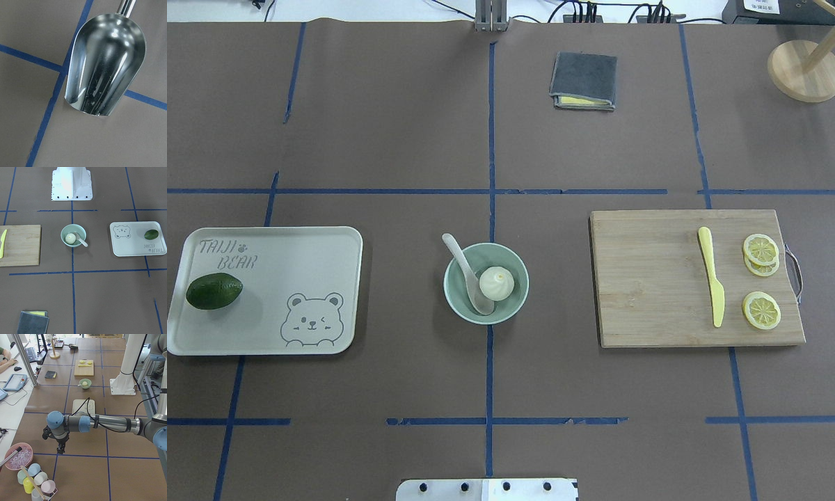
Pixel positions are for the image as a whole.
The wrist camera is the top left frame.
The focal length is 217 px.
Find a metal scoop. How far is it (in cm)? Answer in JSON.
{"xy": [106, 66], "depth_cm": 29.6}
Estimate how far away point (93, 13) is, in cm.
32.7
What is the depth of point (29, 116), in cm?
31.9
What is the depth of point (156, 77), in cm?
32.8
